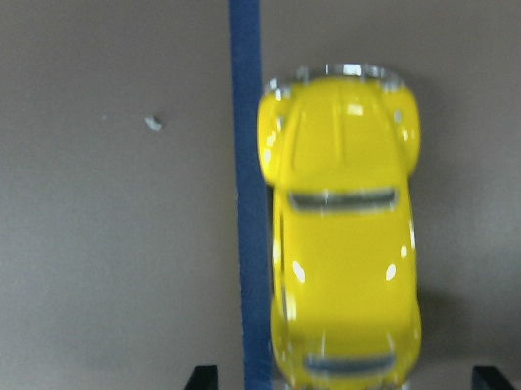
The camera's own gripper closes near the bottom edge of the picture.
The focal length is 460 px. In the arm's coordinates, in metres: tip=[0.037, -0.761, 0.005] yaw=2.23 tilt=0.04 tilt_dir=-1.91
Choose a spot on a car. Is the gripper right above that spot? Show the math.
Car: pixel (338, 124)
Going straight down, the gripper lands at: (343, 381)
Error right in the picture ≈ -0.002 m
Error up in the picture ≈ 0.086 m
Picture right, in the arm's axes = (cos(yaw), sin(yaw)) = (cos(2.23), sin(2.23)) = (-0.612, 0.790)
Picture up, in the arm's axes = (-sin(yaw), cos(yaw)) = (-0.790, -0.612)
Move = error right * picture right + error up * picture up = -0.002 * (-0.612, 0.790) + 0.086 * (-0.790, -0.612) = (-0.067, -0.054) m
Goal = tip + move = (0.037, -0.761) + (-0.067, -0.054) = (-0.030, -0.815) m
Distance to move = sqrt((-0.067)^2 + (-0.054)^2) = 0.086 m
Lined up (within 0.02 m)? 0.086 >= 0.02, so no
